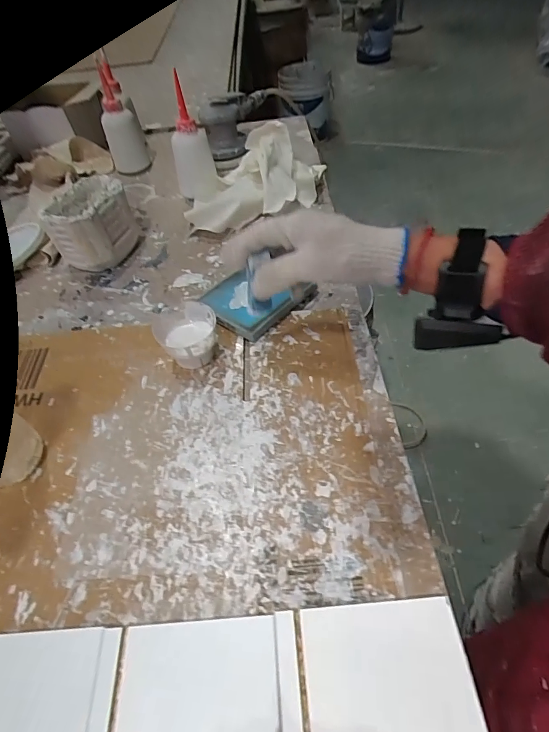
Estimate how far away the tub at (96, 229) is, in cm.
57.9
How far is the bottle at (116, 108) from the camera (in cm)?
71.5
